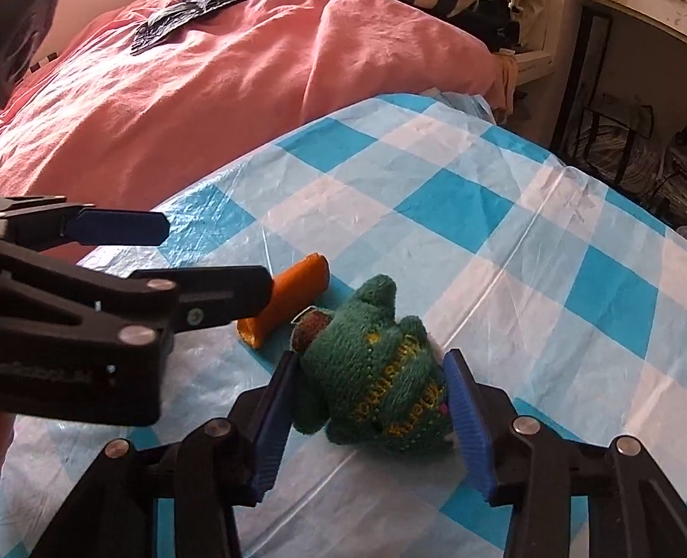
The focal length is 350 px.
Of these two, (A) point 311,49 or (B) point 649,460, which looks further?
(A) point 311,49

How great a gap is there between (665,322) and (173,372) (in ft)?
0.826

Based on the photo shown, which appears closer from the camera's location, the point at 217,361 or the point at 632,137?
the point at 217,361

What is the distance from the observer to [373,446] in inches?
4.67

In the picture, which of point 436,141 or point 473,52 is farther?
point 473,52

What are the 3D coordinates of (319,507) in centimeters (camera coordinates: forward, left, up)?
(10.5, 1.0, -8.0)

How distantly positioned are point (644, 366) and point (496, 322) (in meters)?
0.083

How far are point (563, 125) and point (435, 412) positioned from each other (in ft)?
3.591

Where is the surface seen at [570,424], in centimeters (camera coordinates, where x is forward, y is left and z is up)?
(11.3, -9.1, -6.0)

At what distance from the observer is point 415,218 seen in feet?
0.627

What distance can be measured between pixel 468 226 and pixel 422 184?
44mm

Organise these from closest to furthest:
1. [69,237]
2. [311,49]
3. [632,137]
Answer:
[69,237]
[311,49]
[632,137]

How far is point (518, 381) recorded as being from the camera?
12.9 centimetres

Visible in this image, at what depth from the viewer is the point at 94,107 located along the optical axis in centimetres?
22.1

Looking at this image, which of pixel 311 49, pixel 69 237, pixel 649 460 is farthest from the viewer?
pixel 311 49

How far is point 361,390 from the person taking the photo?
10.5cm

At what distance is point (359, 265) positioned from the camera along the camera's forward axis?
173 mm

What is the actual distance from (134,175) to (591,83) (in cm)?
138.9

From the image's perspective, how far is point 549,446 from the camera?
0.060m

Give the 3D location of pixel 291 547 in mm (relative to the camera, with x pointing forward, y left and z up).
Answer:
(95, 20, -92)

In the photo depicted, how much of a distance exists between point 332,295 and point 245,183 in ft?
0.356

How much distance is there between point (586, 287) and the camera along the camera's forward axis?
0.504ft

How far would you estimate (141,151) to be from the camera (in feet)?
0.740
